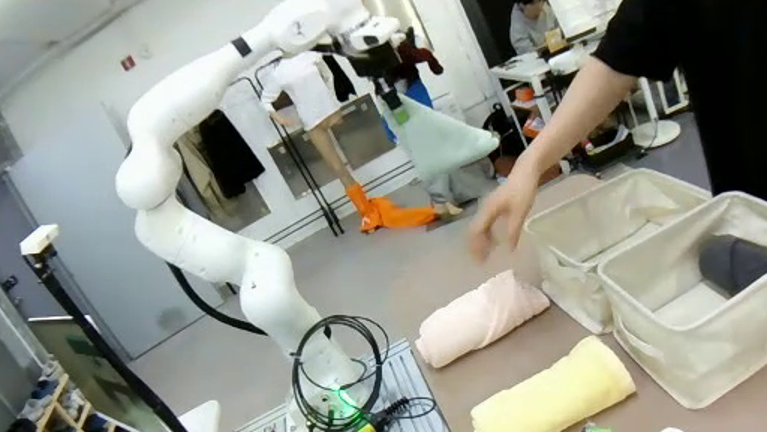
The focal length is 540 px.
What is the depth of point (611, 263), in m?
0.77
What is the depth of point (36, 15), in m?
2.38
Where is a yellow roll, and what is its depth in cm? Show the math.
Position in the image: (590, 378)
Endpoints: (533, 375), (565, 428)
Size in pixels = sqrt((565 - 533)^2 + (428 - 375)^2) = 62 px
Real size ≈ 8.4 cm
Depth = focal length * real size / size in pixels = 540 * 8.4 / 62 = 73.2 cm
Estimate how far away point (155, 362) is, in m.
3.85
